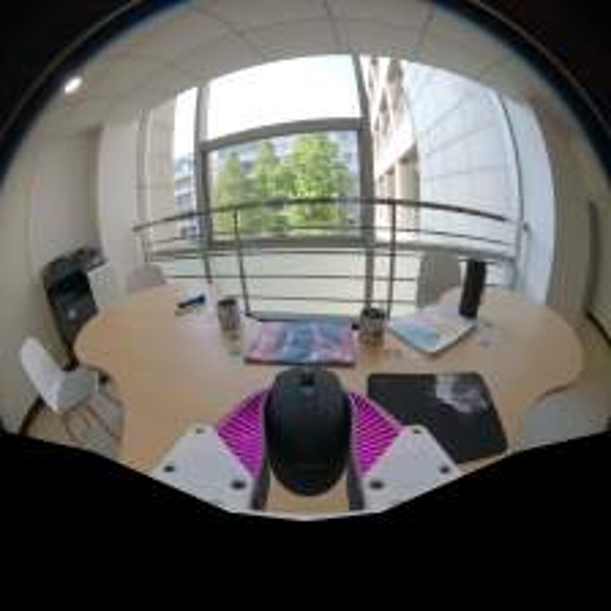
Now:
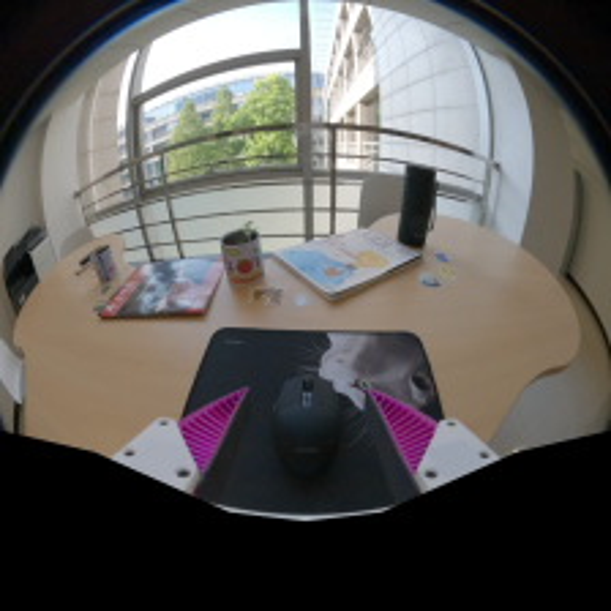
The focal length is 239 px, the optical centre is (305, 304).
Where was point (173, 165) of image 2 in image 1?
[241, 222]
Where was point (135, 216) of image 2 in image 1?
[201, 265]
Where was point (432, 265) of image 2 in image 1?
[482, 331]
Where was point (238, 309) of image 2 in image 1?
[375, 361]
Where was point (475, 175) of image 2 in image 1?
[508, 239]
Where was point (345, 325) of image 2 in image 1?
[441, 370]
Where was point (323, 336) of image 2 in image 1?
[433, 377]
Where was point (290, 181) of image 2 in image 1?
[354, 251]
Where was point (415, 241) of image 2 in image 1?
[470, 313]
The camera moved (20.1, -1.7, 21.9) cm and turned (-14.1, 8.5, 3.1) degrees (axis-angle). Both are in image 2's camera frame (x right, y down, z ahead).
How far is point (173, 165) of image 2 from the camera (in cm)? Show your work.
Same point in image 1: (241, 222)
Lens distortion: too large to triangulate
Depth: about 144.1 cm
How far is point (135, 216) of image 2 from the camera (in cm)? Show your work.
Same point in image 1: (201, 265)
Lens distortion: too large to triangulate
Depth: about 171.4 cm
